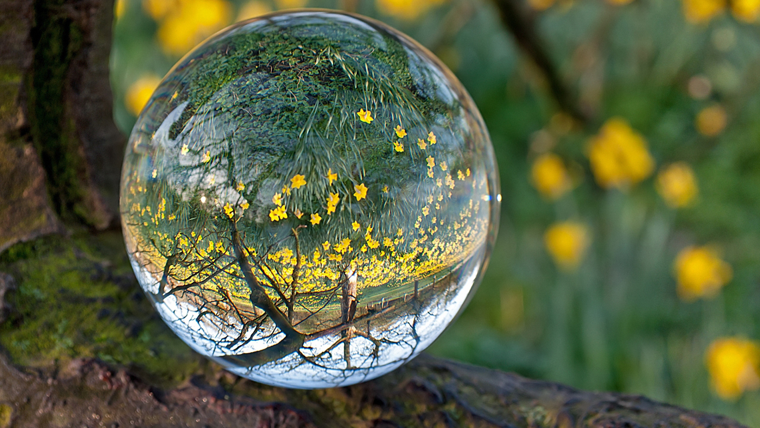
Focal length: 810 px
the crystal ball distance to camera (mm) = 163
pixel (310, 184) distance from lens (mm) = 163
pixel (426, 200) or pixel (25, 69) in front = pixel (426, 200)
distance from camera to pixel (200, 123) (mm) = 168
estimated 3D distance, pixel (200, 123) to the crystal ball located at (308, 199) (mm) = 28
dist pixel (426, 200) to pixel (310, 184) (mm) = 25
